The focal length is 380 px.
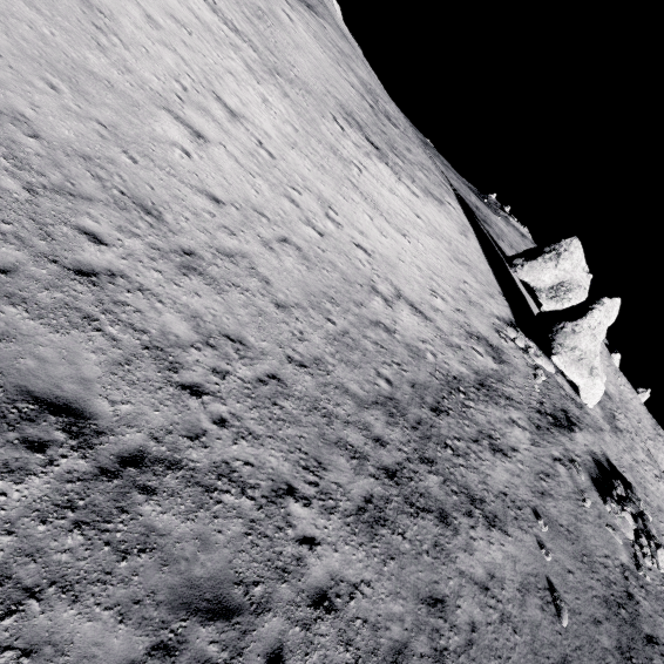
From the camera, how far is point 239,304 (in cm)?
1087

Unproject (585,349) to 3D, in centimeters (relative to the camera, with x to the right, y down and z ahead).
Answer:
(1702, 113, 2431)

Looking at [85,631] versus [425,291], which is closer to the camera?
[85,631]

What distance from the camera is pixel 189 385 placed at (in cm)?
843

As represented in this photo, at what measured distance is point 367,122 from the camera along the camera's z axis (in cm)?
2713

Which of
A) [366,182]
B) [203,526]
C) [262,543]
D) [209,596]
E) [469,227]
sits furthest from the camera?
[469,227]

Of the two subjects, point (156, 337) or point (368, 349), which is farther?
point (368, 349)

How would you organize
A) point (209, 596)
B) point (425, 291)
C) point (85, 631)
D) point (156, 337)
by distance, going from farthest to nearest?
point (425, 291) > point (156, 337) > point (209, 596) > point (85, 631)

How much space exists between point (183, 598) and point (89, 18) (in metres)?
15.9

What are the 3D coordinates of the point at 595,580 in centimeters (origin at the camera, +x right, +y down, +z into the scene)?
(1025, 962, 1408)

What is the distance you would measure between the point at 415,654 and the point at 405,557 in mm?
1901

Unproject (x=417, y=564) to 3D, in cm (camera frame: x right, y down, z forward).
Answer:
(224, 606, 967)

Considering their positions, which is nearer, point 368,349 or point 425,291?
point 368,349

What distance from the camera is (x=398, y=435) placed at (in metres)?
12.2

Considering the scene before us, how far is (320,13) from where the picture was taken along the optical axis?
35163 mm

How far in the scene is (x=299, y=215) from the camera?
15480 millimetres

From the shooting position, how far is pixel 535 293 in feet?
118

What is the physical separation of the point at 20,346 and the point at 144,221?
466 cm

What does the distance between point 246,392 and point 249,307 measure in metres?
2.78

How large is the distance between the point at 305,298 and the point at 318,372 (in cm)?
289

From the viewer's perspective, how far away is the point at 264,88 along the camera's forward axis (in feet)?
59.8

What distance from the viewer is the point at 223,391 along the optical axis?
896 centimetres

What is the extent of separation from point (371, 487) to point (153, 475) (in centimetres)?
570
